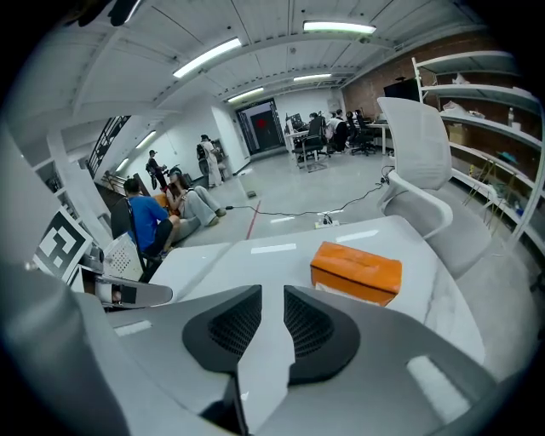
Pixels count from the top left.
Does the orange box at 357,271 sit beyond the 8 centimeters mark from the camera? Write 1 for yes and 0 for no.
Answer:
1
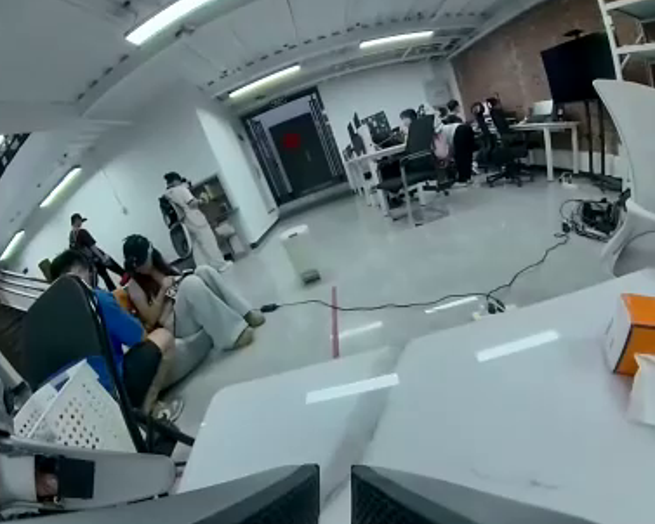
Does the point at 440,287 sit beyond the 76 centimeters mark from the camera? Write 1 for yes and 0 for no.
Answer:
1
